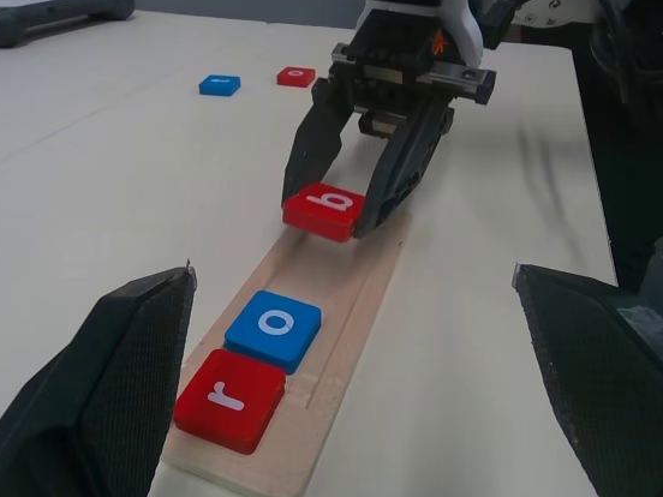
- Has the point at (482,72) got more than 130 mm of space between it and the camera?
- Yes
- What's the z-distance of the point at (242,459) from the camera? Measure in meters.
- 0.144 m
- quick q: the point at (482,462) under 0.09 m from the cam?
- No
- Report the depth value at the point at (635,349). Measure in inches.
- 2.7 in
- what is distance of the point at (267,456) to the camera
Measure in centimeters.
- 14.4 cm
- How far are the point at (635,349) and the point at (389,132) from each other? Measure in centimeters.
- 19.3 cm
